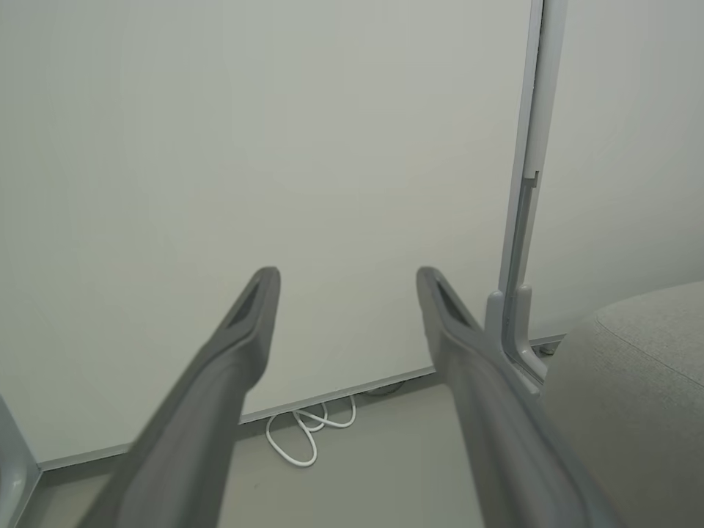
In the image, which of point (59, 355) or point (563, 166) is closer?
point (59, 355)

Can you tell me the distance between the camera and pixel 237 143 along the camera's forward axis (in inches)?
21.07

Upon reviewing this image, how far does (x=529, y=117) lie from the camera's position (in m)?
0.68

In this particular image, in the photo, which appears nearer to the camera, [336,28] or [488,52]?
[336,28]

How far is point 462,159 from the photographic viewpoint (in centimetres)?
65.7

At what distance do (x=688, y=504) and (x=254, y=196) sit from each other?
0.67 m

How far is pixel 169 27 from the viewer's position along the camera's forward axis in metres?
0.46

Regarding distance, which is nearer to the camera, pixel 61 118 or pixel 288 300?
pixel 61 118

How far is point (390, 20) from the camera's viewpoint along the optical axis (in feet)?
1.76

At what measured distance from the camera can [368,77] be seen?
55.7 centimetres

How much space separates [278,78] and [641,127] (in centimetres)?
79.3

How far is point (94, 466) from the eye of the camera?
0.70m

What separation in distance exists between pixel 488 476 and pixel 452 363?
0.074ft

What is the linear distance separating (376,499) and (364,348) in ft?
0.86

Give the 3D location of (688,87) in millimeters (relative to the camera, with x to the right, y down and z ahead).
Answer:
(774, -405, 754)

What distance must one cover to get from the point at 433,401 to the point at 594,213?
574 millimetres

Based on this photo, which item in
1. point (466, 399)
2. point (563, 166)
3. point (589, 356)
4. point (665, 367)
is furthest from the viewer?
point (563, 166)

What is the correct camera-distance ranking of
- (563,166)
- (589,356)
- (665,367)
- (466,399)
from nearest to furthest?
(466,399) < (665,367) < (589,356) < (563,166)

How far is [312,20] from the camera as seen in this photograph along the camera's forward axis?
1.658 feet

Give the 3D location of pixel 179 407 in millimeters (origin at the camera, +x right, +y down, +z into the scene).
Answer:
(-31, 26, 66)

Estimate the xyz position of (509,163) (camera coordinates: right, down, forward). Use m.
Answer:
(0.312, -0.198, 0.691)

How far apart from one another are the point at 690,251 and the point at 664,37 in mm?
613

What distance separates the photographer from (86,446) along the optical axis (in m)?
0.63
